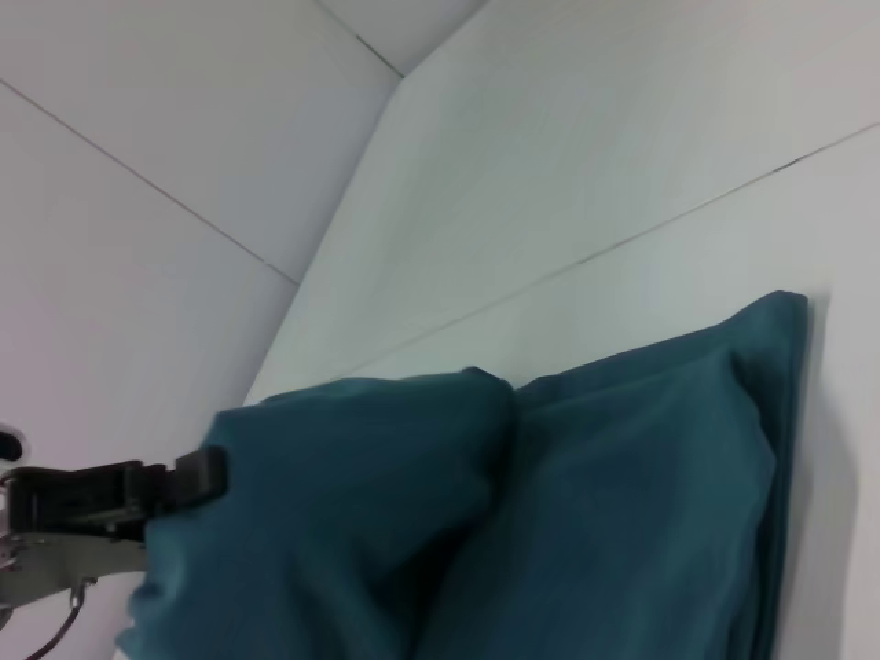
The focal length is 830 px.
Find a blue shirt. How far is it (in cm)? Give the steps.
Location: (645, 466)
Edge pixels: (228, 475), (791, 475)
Apparent span = 791 - 228 = 563 px
True span ≈ 23.4 cm
Distance from the camera = focal length * true span / apparent span = 830 * 23.4 / 563 = 34.5 cm
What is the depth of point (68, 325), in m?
0.889
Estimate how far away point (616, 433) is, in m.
0.408
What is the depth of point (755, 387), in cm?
35.3
